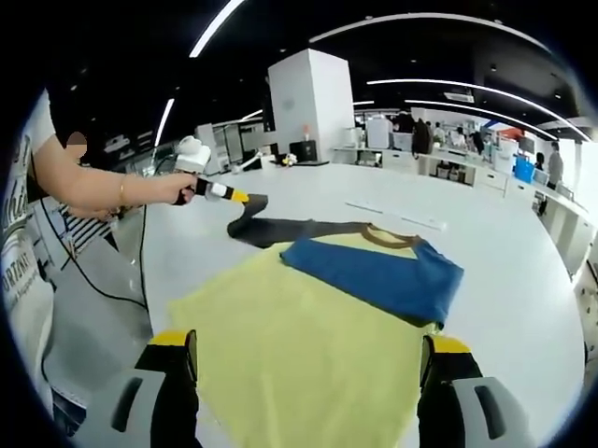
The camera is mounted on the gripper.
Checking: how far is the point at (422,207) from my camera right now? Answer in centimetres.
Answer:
~51.1cm
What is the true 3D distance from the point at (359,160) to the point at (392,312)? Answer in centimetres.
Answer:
~302.9cm
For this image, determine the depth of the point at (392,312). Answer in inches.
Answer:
~9.0in
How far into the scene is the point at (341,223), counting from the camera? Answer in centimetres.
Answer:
~45.9cm
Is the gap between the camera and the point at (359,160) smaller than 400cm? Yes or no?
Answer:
yes
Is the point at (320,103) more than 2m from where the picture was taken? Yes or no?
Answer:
yes
